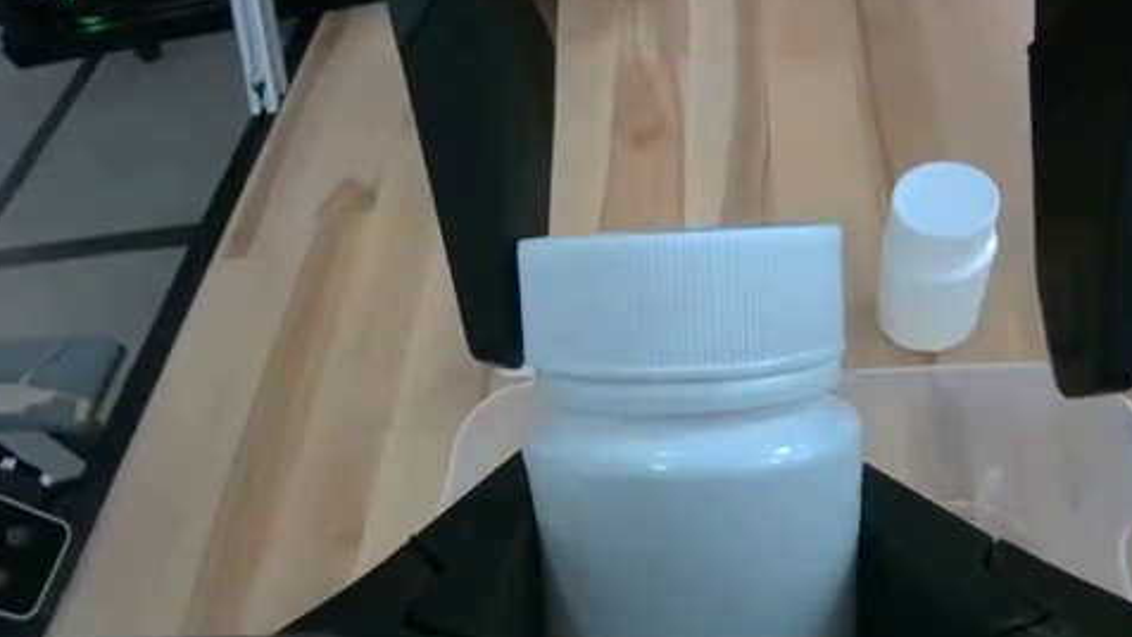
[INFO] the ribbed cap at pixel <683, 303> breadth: 1.3 cm
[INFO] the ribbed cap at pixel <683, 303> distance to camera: 7.1 cm
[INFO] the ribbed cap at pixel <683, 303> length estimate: 3.2 cm
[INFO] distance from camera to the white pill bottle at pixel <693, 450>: 7.3 cm
